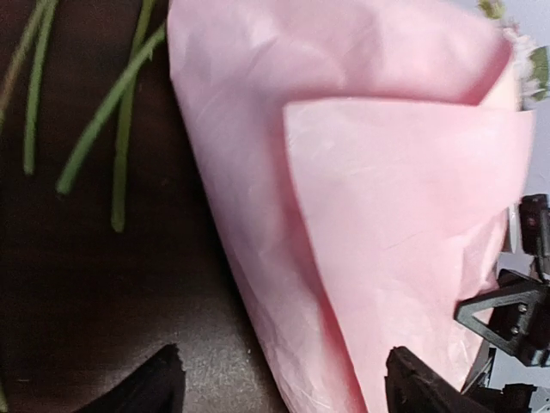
1. Figure out the distance from the fingertips to the pale pink crinkled wrapping paper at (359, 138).
It measures 9.7 centimeters.
